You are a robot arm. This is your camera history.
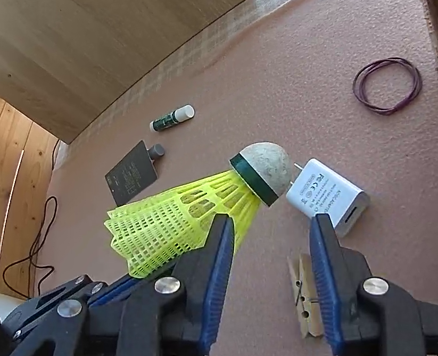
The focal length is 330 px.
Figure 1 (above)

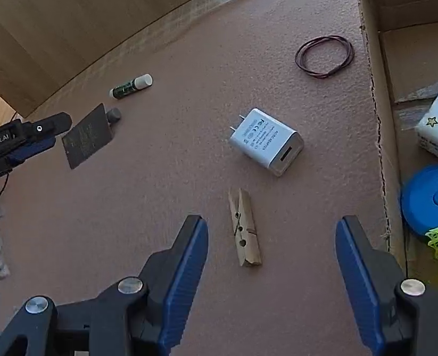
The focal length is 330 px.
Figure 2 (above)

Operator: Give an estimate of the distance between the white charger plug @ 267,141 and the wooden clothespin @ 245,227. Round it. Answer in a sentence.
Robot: The distance separating the white charger plug @ 267,141 and the wooden clothespin @ 245,227 is roughly 0.07 meters.
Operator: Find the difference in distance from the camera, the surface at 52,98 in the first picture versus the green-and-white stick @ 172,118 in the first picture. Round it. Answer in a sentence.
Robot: The camera's distance to the surface at 52,98 in the first picture is greater than its distance to the green-and-white stick @ 172,118 in the first picture by 0.21 meters.
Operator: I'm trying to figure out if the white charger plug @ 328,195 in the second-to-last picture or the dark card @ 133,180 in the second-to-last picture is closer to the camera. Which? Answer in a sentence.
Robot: In the comparison between the white charger plug @ 328,195 in the second-to-last picture and the dark card @ 133,180 in the second-to-last picture, the closer to the camera is the white charger plug.
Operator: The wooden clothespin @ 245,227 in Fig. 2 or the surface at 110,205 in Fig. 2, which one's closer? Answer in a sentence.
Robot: Comparing how far the surface at 110,205 in Fig. 2 and the wooden clothespin @ 245,227 in Fig. 2 are from the camera, the nearer is the wooden clothespin @ 245,227 in Fig. 2.
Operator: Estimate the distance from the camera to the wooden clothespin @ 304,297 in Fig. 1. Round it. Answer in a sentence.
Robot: The wooden clothespin @ 304,297 in Fig. 1 appears at a camera distance of 0.21 meters.
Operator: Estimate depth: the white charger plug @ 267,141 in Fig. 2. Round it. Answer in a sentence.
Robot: The white charger plug @ 267,141 in Fig. 2 lies at roughly 0.24 meters from the camera.
